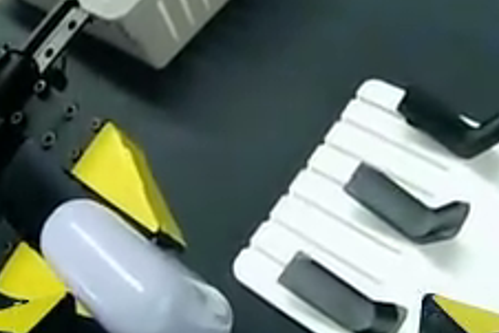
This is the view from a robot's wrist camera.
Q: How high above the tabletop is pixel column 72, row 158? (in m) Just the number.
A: 0.16
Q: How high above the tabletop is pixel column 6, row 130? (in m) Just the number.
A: 0.16
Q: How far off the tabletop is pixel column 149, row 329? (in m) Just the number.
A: 0.17
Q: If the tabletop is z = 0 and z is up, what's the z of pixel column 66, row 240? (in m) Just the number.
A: 0.17
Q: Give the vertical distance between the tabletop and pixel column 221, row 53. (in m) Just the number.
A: 0.00
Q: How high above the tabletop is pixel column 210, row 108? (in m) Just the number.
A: 0.00
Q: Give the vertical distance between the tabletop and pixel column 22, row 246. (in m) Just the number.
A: 0.16
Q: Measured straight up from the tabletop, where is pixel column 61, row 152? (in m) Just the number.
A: 0.16
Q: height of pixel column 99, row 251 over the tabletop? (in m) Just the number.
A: 0.17
